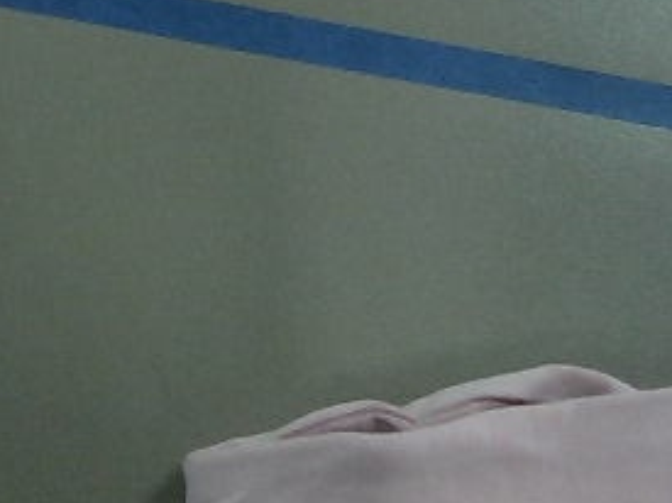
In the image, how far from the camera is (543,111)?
0.235 meters

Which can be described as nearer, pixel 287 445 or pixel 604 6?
pixel 287 445

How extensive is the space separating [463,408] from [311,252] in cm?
4.2

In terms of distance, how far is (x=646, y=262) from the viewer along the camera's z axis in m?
0.230

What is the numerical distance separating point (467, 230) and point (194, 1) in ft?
0.239

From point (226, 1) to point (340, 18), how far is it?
24mm

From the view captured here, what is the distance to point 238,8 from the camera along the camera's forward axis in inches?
9.12

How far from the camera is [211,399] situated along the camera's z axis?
0.701 ft

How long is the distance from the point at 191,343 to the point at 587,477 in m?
0.078

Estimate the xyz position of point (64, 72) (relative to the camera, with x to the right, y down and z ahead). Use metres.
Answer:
(-0.054, -0.036, 0.225)

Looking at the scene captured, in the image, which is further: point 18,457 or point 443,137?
point 443,137

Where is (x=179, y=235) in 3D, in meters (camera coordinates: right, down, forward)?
(-0.030, -0.003, 0.219)

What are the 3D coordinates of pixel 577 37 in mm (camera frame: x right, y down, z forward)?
(52, -46, 240)

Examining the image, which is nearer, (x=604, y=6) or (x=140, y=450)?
(x=140, y=450)

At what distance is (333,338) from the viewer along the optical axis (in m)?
0.219

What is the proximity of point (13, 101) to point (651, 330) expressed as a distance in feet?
0.438

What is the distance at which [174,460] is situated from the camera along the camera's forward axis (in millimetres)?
211

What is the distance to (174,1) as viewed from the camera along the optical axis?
0.231m

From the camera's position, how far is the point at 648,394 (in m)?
0.220

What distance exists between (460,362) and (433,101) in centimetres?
5.4

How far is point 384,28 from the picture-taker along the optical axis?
0.771ft
